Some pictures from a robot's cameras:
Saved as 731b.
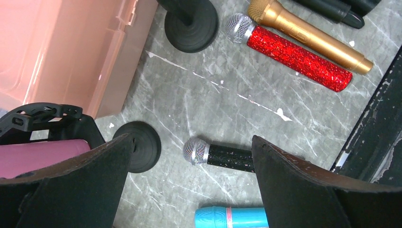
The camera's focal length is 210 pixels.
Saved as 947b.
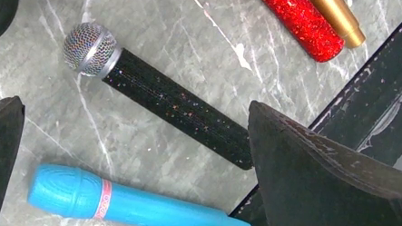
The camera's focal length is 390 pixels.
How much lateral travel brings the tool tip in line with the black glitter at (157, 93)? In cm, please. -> right 1.1
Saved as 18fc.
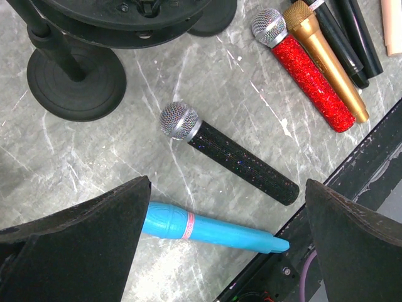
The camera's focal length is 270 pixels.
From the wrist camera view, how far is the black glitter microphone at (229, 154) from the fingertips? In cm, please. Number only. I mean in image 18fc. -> 23.3
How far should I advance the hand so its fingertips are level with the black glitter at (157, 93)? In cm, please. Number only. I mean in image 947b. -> 14.0
